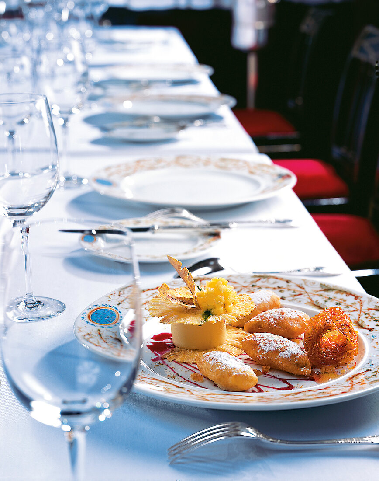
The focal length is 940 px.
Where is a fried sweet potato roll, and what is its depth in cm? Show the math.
Pixel: (279, 322)
Edge pixels: (245, 324), (308, 321)
Apparent span = √((308 − 245)² + (324 − 321)²) = 63 px
True span ≈ 5.6 cm
Distance = focal length × true span ÷ apparent span = 940 × 5.6 ÷ 63 = 83.6 cm
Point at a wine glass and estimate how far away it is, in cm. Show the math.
Pixel: (63, 87)
Edge pixels: (61, 31), (70, 187)
Apparent span = √((70 − 61)² + (187 − 31)²) = 156 px
True span ≈ 21.9 cm
Distance = focal length × true span ÷ apparent span = 940 × 21.9 ÷ 156 = 132.0 cm
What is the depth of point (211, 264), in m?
0.994
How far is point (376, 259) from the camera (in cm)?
160.6
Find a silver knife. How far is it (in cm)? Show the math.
Pixel: (197, 226)
Edge pixels: (60, 230), (293, 222)
Apparent span = √((293 − 60)² + (230 − 222)²) = 233 px
True span ≈ 26.5 cm
Distance = focal length × true span ÷ apparent span = 940 × 26.5 ÷ 233 = 106.9 cm
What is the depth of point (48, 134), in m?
0.936
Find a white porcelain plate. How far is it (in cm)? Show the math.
Pixel: (192, 181)
Edge pixels: (90, 181), (294, 181)
Apparent span = 294 − 90 = 204 px
True span ≈ 27.7 cm
Distance = focal length × true span ÷ apparent span = 940 × 27.7 ÷ 204 = 127.6 cm
